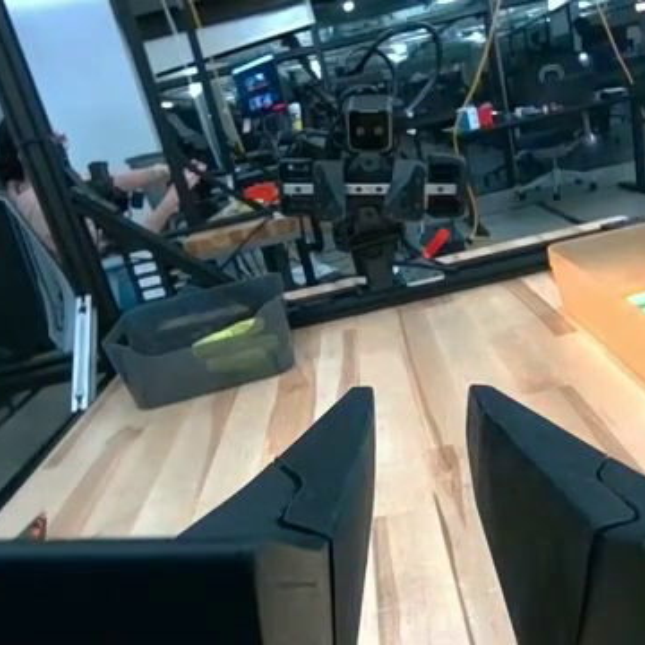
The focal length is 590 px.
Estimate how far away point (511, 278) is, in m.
0.769
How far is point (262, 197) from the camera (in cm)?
209.2
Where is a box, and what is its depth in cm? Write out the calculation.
Location: (172, 368)
Edges: (114, 365), (286, 318)
Size in pixels = sqrt((286 - 114)^2 + (365 - 318)^2) = 178 px
Actual size ≈ 18.2 cm
Distance from the camera = focal length * actual size / size in pixels = 590 * 18.2 / 178 = 60.3 cm
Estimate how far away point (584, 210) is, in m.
4.235
